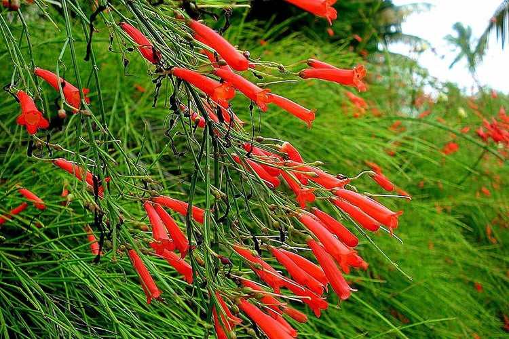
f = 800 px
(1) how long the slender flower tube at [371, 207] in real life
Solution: 1.0 in, roughly.
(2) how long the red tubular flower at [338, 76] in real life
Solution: 0.9 in, roughly.
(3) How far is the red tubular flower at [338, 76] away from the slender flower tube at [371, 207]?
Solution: Somewhere around 2.0 in.
